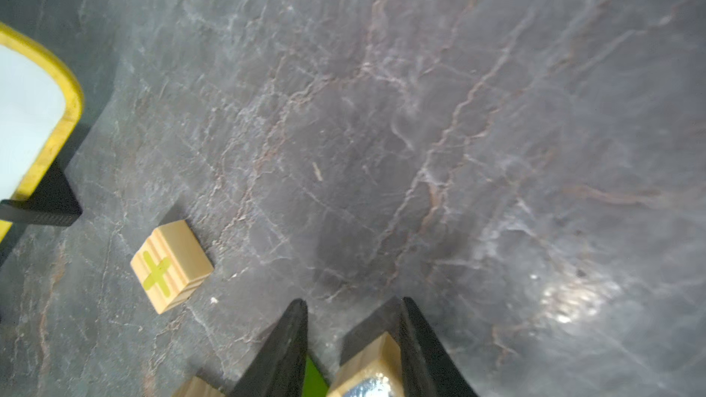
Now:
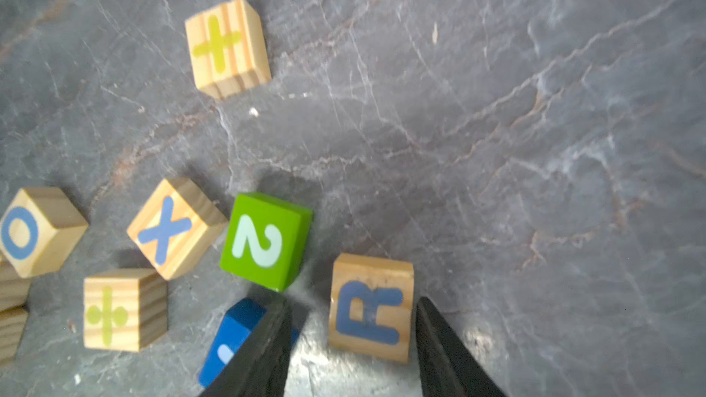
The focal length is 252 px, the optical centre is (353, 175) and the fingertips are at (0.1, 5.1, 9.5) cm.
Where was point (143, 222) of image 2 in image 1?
out of view
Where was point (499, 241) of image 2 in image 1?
[463, 347]
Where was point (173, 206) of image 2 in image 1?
out of view
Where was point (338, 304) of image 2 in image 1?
out of view
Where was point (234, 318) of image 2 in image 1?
out of view
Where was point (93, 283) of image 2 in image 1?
out of view
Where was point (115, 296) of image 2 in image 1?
out of view
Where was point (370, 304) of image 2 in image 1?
out of view
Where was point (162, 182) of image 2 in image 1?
out of view
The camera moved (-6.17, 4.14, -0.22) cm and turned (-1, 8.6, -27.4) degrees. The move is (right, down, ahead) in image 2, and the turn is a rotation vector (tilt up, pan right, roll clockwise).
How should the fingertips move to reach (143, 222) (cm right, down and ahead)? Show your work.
In image 1: out of view, so can't triangulate
Depth by eye ≈ 11.0 cm
Right of the camera ≈ -9.2 cm
Down from the camera ≈ 1.9 cm
Offset = (right, down, depth) - fingertips = (-9.2, 1.9, 11.0) - (0.1, 5.1, 9.5) = (-9.3, -3.2, 1.5) cm
Between the fingers? no
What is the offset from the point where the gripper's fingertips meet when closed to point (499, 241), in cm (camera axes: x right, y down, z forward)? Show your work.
In image 1: (463, 347)
Lens distortion: small
Without the rotation = (463, 347) rotated by (1, -8.6, 27.4) degrees = (336, 357)
Parallax in x = 336 - 499 = -163 px
Pixels from centre = 336 - 353 = -17 px
Depth = (focal length × move right - pixels from centre × move ahead) / parallax = (252 × (-6.17) - (-17) × (-0.22)) / (-163) = (-1554.84 - 3.74) / (-163) = -1558.58 / (-163) = 9.6 cm
Right of the camera ≈ 5.6 cm
Down from the camera ≈ 2.3 cm
Offset = (right, down, depth) - fingertips = (5.6, 2.3, 9.6) - (0.1, 5.1, 9.5) = (5.5, -2.8, 0.1) cm
Between the fingers? no
